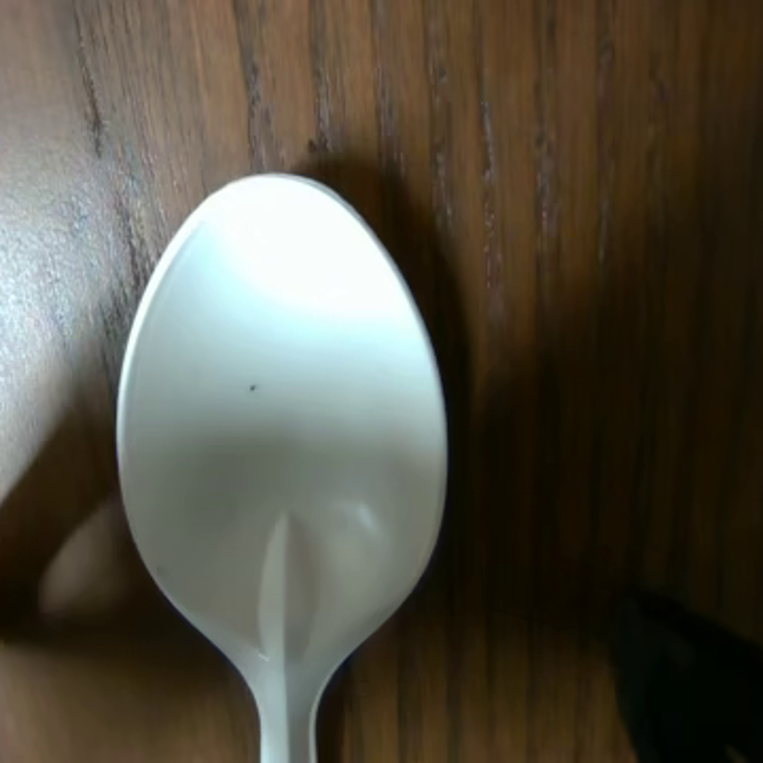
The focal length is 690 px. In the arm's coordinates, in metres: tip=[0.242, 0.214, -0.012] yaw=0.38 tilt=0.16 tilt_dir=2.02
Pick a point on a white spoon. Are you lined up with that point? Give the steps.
White spoon: at (282, 420)
Going straight down, the gripper lands at: (274, 626)
Error right in the image ≈ 0.001 m
Error up in the image ≈ 0.032 m
Image right, in the arm's axes = (cos(yaw), sin(yaw)) = (cos(0.38), sin(0.38)) = (0.929, 0.371)
Image up, in the arm's axes = (-sin(yaw), cos(yaw)) = (-0.371, 0.929)
Move = error right × image right + error up × image up = 0.001 × (0.929, 0.371) + 0.032 × (-0.371, 0.929) = (-0.011, 0.030) m
Target = tip + move = (0.242, 0.214) + (-0.011, 0.030) = (0.231, 0.244) m
Length of the move = √((-0.011)² + 0.030²) = 0.032 m
Lined up (within 0.02 m)? 0.032 ≥ 0.02, so no
